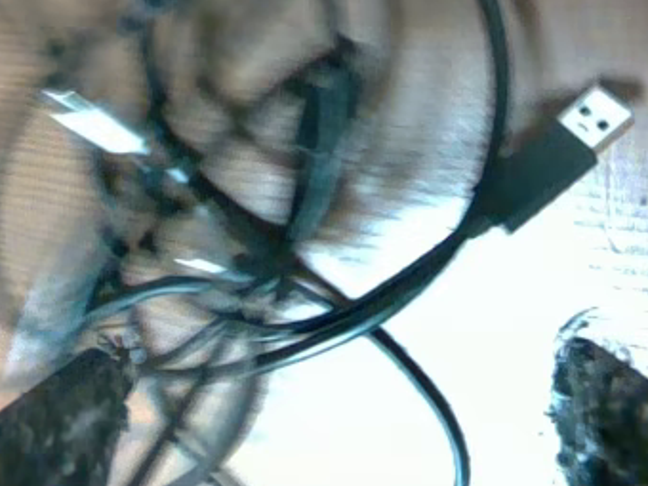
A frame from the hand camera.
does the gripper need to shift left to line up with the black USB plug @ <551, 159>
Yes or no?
No
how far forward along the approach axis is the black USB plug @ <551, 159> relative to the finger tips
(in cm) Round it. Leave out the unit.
7
